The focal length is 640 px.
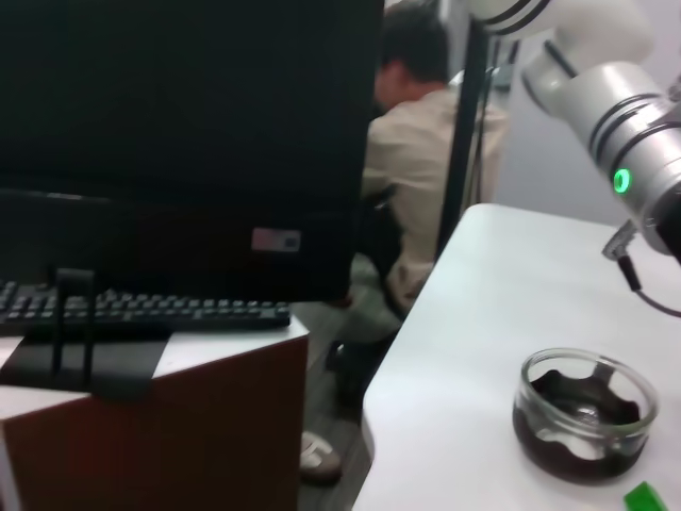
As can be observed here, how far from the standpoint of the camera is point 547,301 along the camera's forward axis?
1.800ft

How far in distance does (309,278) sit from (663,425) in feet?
1.398

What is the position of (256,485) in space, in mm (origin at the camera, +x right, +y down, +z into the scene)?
(-131, 329, 939)

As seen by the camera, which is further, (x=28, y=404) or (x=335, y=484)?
(x=335, y=484)

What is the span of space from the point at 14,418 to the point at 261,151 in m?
0.383

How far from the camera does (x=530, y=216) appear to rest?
2.332 feet

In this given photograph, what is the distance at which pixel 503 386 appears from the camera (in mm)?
444

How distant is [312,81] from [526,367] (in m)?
0.386

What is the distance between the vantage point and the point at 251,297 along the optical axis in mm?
758

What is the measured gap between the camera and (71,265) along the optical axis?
71.5cm

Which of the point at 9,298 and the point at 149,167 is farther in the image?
the point at 9,298

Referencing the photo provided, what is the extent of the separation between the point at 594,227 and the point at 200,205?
42.3 cm

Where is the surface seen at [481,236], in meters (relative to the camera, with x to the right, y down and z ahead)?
(0.137, -0.022, 0.658)

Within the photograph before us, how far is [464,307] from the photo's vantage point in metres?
0.535

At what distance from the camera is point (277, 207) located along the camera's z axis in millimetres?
706

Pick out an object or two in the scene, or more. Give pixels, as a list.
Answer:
- teacup [584, 413]

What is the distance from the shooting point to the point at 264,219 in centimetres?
71.2

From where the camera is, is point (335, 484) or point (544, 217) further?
point (335, 484)
